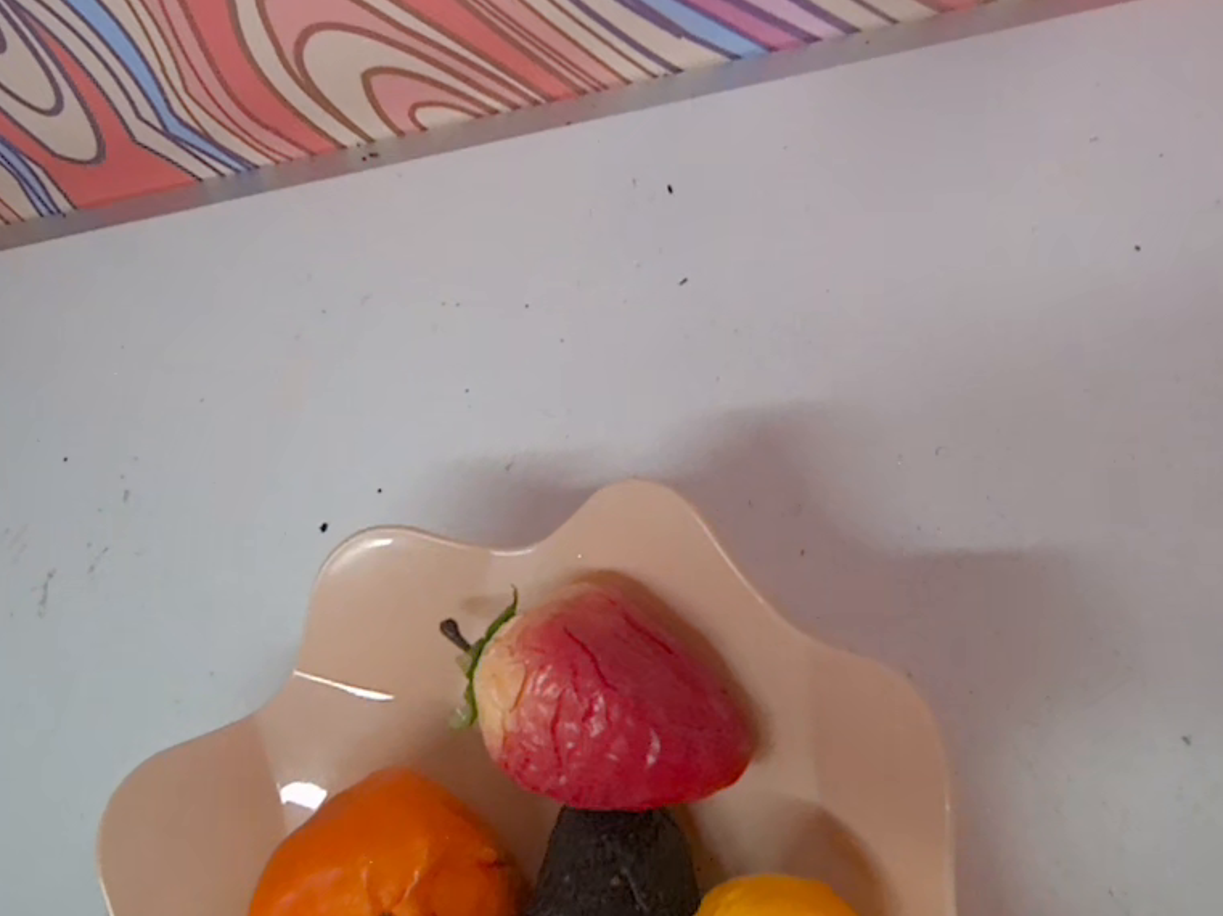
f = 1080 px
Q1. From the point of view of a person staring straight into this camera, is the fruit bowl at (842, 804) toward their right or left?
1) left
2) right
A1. 1

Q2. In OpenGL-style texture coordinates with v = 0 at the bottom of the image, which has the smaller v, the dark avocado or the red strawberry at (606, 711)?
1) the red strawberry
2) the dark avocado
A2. 2

